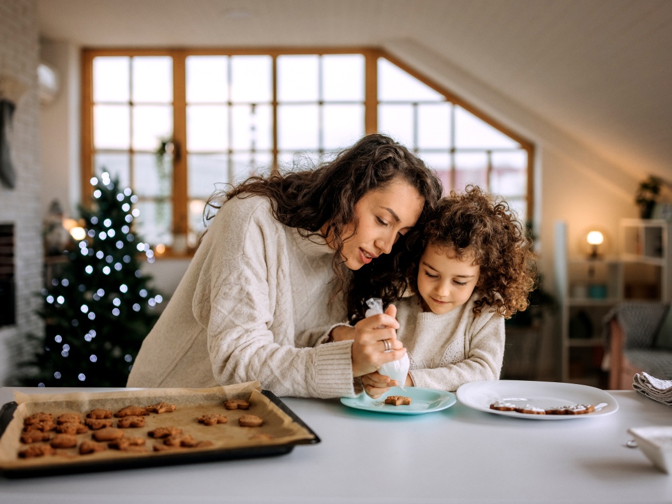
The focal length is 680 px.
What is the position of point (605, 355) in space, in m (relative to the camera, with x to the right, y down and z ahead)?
(1.89, 0.72, 4.82)

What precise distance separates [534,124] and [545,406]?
15.1 ft

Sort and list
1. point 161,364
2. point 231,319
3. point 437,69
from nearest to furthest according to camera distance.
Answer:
point 231,319 < point 161,364 < point 437,69

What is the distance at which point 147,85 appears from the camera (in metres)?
5.79

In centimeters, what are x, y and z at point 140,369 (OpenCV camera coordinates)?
(-48, 29, 166)

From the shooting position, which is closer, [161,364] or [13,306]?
[161,364]

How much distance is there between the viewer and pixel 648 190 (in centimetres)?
529

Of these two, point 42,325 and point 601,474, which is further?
point 42,325

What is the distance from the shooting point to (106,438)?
40.0 inches

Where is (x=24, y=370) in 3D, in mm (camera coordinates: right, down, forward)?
(-1986, 755, 4327)

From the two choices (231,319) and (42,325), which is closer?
(231,319)

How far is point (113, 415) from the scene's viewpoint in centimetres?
117

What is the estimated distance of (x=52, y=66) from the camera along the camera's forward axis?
5518 millimetres

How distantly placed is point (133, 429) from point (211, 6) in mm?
3916

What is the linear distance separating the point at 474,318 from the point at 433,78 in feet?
14.4

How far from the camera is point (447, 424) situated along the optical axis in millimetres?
1211

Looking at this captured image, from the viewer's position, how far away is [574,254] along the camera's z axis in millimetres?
5697

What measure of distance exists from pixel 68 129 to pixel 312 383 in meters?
4.93

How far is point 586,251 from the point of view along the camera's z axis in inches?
219

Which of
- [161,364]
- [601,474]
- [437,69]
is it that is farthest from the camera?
[437,69]

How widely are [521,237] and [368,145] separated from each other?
0.47m

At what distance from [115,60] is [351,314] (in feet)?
15.7

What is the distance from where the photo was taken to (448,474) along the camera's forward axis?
96 cm
